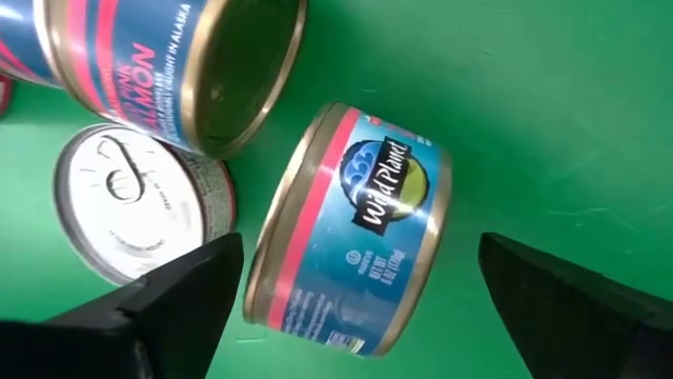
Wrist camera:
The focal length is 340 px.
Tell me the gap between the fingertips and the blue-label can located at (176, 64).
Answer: approx. 7.5 cm
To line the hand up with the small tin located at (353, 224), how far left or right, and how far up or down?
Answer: left 0.6 cm, up 1.6 cm
